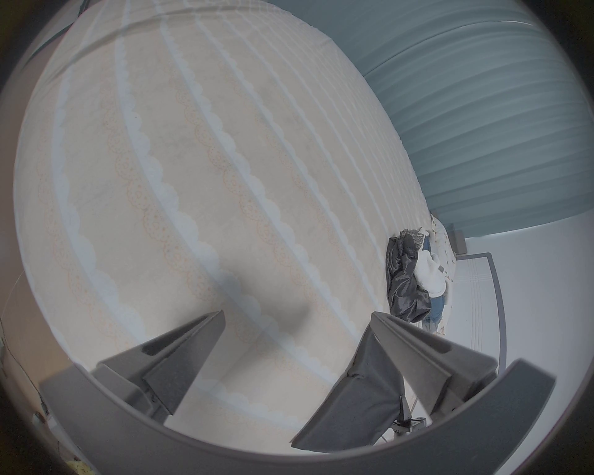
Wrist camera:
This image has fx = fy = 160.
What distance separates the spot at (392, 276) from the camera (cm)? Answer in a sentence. The z-distance from the camera to the spot at (392, 276) is 30.7 cm.
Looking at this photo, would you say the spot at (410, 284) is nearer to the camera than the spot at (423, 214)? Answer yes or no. Yes.
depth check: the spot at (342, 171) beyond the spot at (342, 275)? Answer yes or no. Yes.
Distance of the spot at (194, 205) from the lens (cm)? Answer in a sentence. The spot at (194, 205) is at a depth of 11.6 cm.
